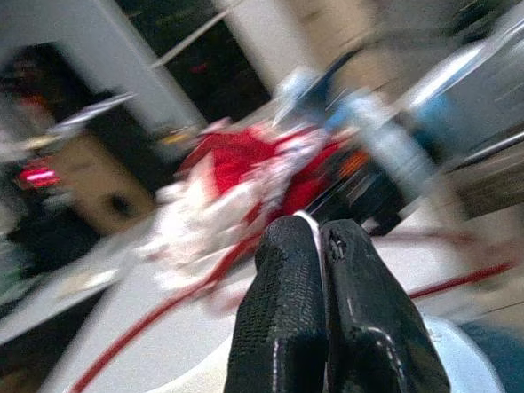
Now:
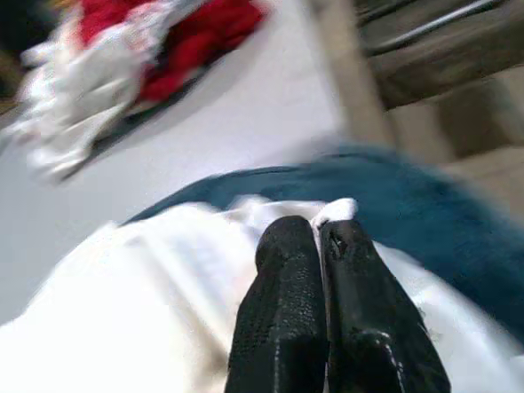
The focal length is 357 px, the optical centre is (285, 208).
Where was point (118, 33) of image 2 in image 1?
[248, 186]
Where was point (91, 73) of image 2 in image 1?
[225, 216]
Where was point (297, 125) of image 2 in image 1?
[411, 275]
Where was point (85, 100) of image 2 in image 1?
[217, 237]
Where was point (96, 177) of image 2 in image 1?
[224, 304]
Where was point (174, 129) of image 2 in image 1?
hidden
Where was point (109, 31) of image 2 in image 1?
[242, 185]
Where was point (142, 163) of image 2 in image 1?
hidden
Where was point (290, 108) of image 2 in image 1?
[401, 257]
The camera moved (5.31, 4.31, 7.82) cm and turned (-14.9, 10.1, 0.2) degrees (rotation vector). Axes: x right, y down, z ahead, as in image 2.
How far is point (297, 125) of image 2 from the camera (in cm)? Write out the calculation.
Same point in image 1: (411, 275)
Lens distortion: small
Corrected for the turn = (411, 275) rotated by (14.9, -10.1, -0.2) degrees = (342, 180)
Parallax in y = 180 - 125 = 55 px
Pixels from centre = 180 - 208 = -28 px
Depth = (focal length · move down - pixels from centre · move ahead) / parallax = (357 · 4.31 - (-28) · 7.82) / 55 = (1538.67 - (-218.96)) / 55 = 1757.63 / 55 = 32.0 cm
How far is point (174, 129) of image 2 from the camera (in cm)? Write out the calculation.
Same point in image 1: hidden, so can't triangulate
Depth by eye ≈ 42.6 cm
